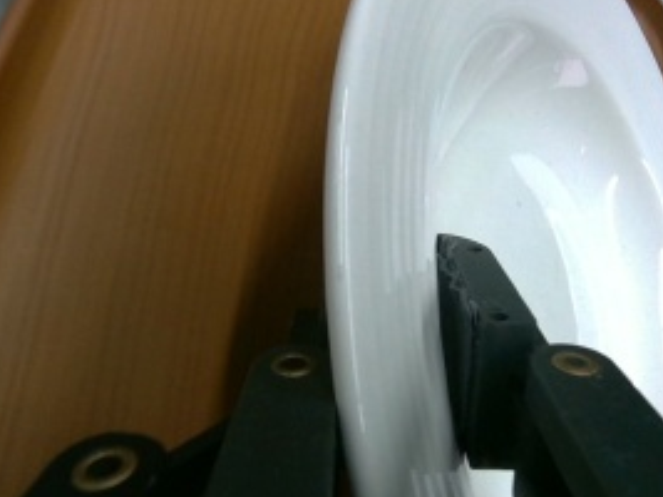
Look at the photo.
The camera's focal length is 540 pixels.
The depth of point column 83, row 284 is 10.8 centimetres.
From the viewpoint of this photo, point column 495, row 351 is 7.3 centimetres away.
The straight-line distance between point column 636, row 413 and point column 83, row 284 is 9.7 centimetres.
